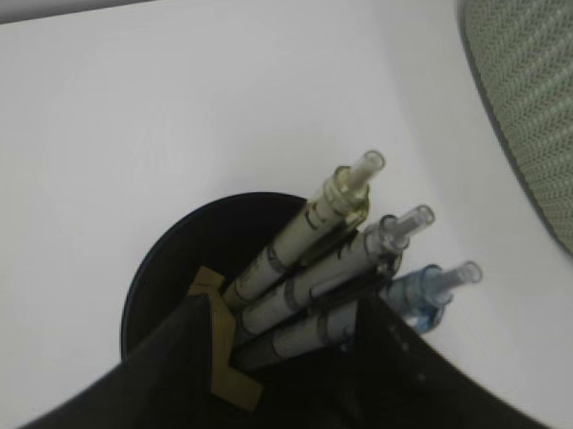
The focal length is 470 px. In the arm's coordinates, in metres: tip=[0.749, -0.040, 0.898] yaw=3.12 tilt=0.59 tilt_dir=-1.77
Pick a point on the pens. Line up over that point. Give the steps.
Pens: at (340, 249)
Where the gripper would land: (261, 328)
Error right in the image: about 0.020 m
Error up in the image: about 0.026 m
Image right, in the arm's axes = (cos(yaw), sin(yaw)) = (cos(3.12), sin(3.12)) = (-1.000, 0.022)
Image up, in the arm's axes = (-sin(yaw), cos(yaw)) = (-0.022, -1.000)
Move = error right * image right + error up * image up = 0.020 * (-1.000, 0.022) + 0.026 * (-0.022, -1.000) = (-0.021, -0.026) m
New position = tip + move = (0.749, -0.040) + (-0.021, -0.026) = (0.728, -0.066) m
Distance to move = sqrt((-0.021)^2 + (-0.026)^2) = 0.033 m
Lined up before moving (within 0.02 m)? 0.033 >= 0.02, so no
